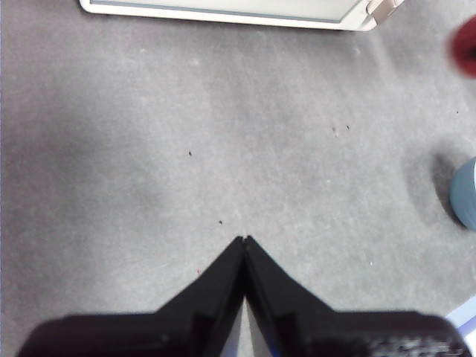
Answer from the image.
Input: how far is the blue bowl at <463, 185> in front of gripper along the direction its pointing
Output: 30.5 centimetres.
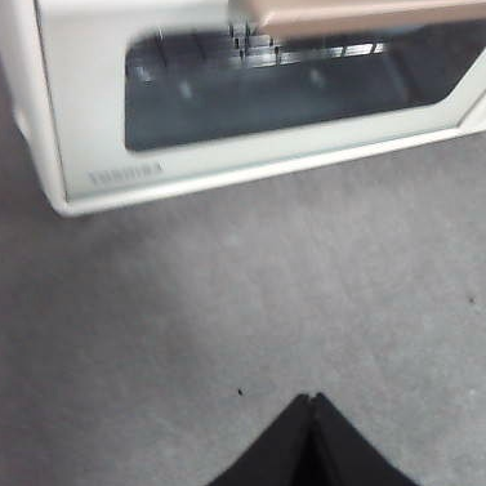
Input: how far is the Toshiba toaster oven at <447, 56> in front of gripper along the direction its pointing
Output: 29.6 centimetres.
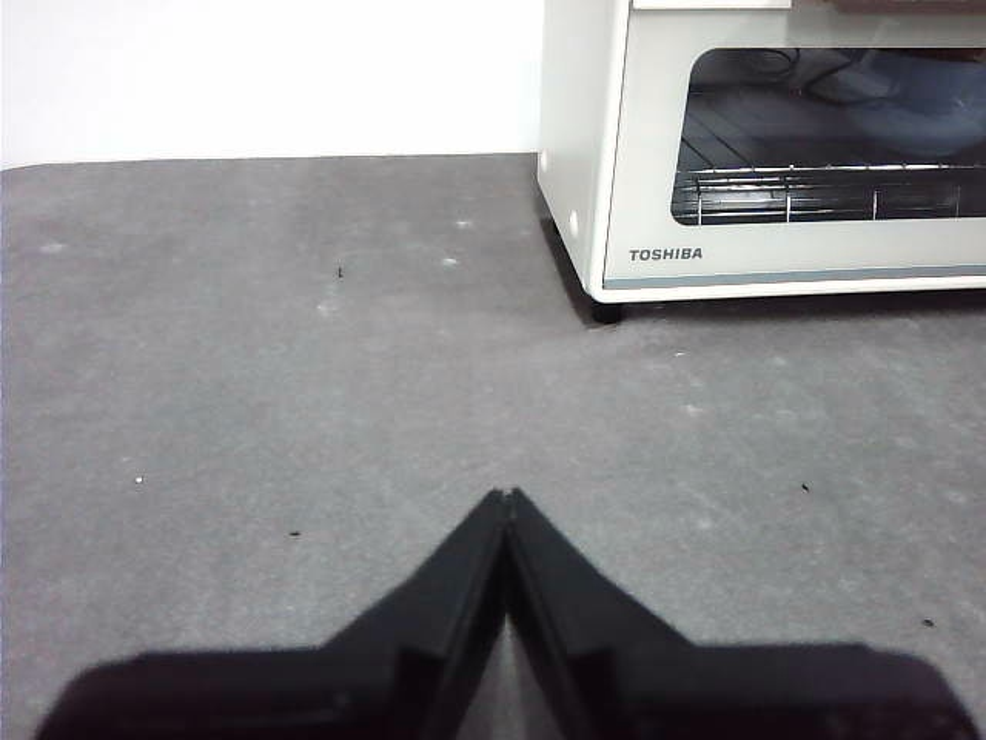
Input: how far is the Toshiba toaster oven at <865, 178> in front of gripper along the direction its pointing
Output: 29.3 centimetres.
